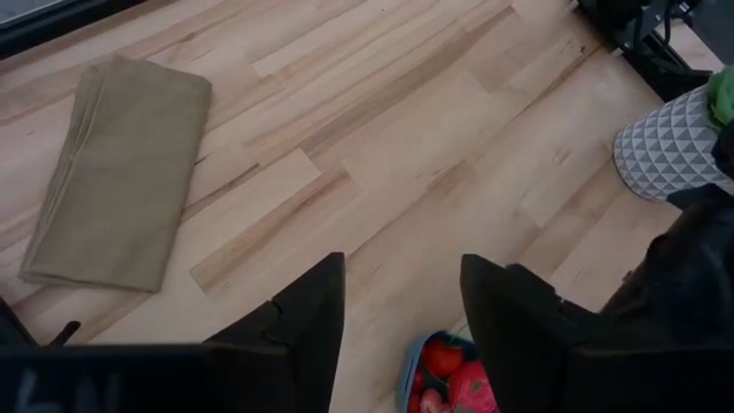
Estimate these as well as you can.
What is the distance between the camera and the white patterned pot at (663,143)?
0.467 m
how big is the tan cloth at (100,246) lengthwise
0.237 m
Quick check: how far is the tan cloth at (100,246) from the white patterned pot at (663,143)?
0.652 m
